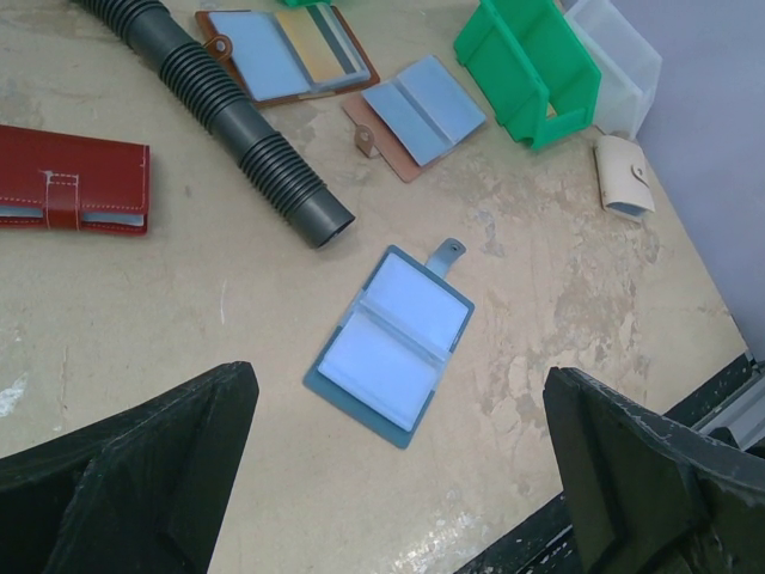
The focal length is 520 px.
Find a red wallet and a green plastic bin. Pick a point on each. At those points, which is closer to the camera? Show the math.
Red wallet: pixel (50, 179), depth ≈ 34.5 cm
Green plastic bin: pixel (521, 53), depth ≈ 56.9 cm
Compare the depths: 34.5 < 56.9
Closer to the camera: red wallet
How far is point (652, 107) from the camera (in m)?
0.788
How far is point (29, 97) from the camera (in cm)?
39.0
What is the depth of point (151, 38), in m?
0.413
